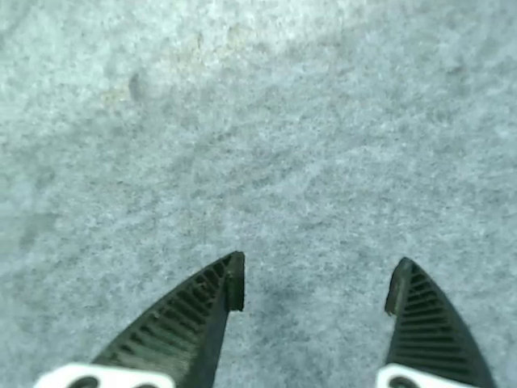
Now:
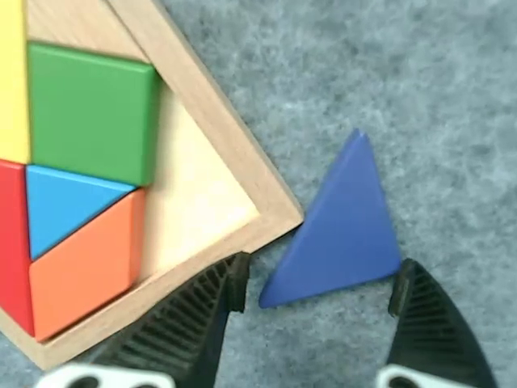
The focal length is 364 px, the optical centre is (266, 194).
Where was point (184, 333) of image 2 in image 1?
on the gripper
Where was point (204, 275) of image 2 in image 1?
on the gripper
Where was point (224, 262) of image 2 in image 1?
on the gripper
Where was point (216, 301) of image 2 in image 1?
on the gripper
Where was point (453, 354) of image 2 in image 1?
on the gripper
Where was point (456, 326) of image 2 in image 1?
on the gripper
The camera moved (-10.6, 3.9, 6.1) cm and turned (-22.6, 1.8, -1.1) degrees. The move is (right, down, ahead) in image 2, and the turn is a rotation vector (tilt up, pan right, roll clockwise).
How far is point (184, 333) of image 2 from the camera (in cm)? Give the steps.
In image 1: it moves with the camera, so can't triangulate
Depth by eye ≈ 8.7 cm
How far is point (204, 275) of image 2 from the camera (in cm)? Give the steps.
In image 1: it moves with the camera, so can't triangulate
Depth by eye ≈ 10.4 cm
